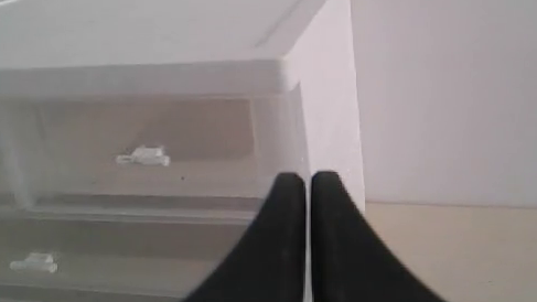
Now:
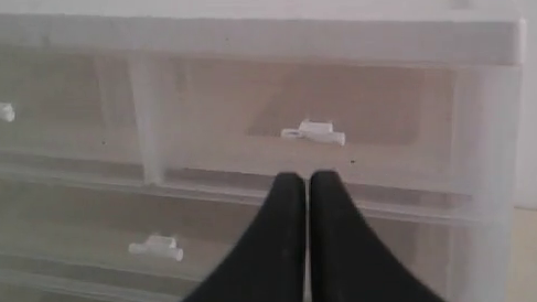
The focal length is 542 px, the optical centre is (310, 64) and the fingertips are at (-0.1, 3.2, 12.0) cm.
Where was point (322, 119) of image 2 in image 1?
[156, 145]
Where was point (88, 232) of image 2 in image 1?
out of view
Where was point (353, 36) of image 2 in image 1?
[161, 77]
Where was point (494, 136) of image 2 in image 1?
[288, 149]
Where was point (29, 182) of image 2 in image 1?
out of view
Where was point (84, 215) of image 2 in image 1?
out of view
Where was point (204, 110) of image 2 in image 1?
[61, 144]
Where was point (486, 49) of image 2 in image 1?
[260, 81]
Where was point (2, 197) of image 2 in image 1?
out of view
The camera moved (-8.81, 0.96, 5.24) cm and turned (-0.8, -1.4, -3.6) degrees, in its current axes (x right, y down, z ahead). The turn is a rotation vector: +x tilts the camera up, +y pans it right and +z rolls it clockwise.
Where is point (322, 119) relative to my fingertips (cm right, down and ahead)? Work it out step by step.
In image 1: (156, 145)
Lens distortion: small
With the camera's turn undone = (156, 145) rotated by (0.8, 1.4, 3.6) degrees = (166, 127)
Disparity in x = 166 - 322 = -156 px
Pixels from centre = 166 - 310 = -144 px
Depth = (focal length × move right - pixels from centre × move ahead) / disparity = (542 × (-8.81) - (-144) × 5.24) / (-156) = (-4775.02 - (-754.56)) / (-156) = -4020.46 / (-156) = 25.8 cm
Right of the camera = (x - centre x) × depth / focal length = (322 - 310) × 25.8 / 542 = 0.6 cm
Down from the camera = (y - centre y) × depth / focal length = (119 - 64) × 25.8 / 542 = 2.6 cm
Offset = (right, down, depth) - fingertips = (0.6, 2.6, 25.8) - (-0.1, 3.2, 12.0) = (0.7, -0.6, 13.8) cm
Is that point where the fingertips would close? no
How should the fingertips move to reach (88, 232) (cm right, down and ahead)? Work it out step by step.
In image 1: out of view, so can't triangulate
Depth by eye ≈ 31.1 cm
Right of the camera ≈ -12.6 cm
Down from the camera ≈ 9.5 cm
Offset = (right, down, depth) - fingertips = (-12.6, 9.5, 31.1) - (-0.1, 3.2, 12.0) = (-12.5, 6.3, 19.1) cm
Is that point where the fingertips would close? no
